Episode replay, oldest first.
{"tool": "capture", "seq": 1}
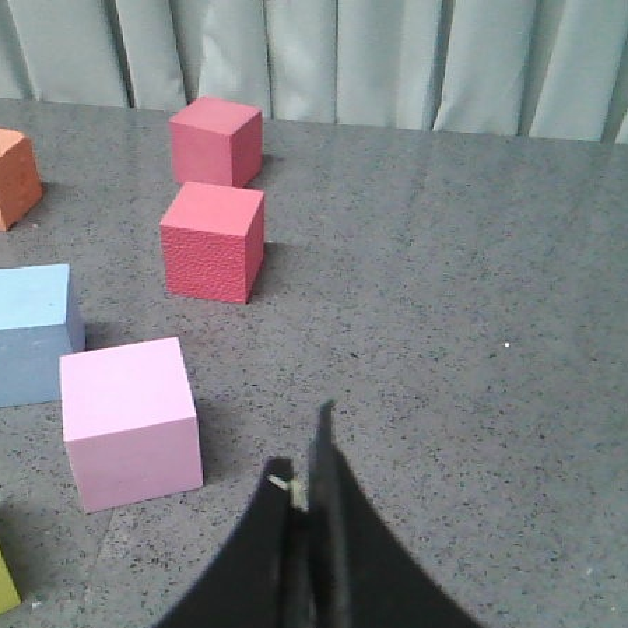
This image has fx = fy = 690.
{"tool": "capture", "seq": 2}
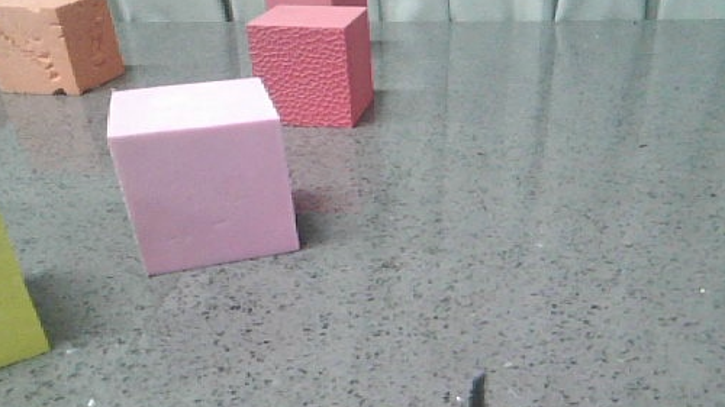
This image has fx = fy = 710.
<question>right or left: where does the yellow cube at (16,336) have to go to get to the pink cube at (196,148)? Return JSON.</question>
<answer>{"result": "right"}</answer>
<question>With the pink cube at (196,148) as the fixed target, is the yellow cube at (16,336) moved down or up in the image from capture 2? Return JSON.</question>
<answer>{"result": "up"}</answer>
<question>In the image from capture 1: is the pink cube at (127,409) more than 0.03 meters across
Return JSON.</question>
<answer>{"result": true}</answer>
